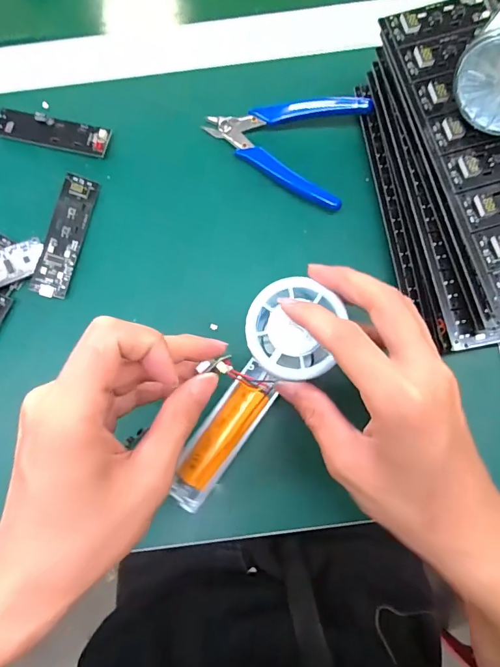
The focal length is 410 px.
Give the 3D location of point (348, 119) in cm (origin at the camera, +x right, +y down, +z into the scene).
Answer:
(7.3, -15.8, 30.7)

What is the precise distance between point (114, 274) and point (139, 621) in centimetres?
31.7

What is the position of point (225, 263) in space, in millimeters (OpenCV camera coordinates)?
(-18, -52, 308)

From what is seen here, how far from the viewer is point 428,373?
0.619 ft

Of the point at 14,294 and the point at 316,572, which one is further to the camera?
the point at 316,572

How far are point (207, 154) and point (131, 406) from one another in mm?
200

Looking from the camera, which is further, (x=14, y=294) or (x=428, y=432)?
(x=14, y=294)

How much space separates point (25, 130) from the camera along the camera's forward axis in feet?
1.044

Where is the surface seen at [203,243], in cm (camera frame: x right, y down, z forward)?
(-3.5, -6.7, 31.0)

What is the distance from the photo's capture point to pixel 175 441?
19.6 cm

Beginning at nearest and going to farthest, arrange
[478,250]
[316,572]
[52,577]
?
[52,577]
[478,250]
[316,572]

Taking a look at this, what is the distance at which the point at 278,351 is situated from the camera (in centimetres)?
23.2

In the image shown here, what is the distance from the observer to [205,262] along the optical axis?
0.308 m

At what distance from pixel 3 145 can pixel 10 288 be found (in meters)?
0.117

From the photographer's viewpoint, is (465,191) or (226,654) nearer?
(465,191)

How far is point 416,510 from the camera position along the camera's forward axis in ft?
0.598

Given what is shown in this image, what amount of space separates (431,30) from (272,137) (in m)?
0.117

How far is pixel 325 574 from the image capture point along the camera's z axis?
1.242 ft

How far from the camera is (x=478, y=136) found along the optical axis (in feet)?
0.800

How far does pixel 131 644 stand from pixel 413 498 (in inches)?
12.71

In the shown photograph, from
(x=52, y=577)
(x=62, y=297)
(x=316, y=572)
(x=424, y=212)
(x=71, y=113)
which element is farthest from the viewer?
(x=316, y=572)

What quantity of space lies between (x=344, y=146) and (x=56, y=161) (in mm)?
218

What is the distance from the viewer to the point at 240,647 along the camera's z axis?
355 millimetres
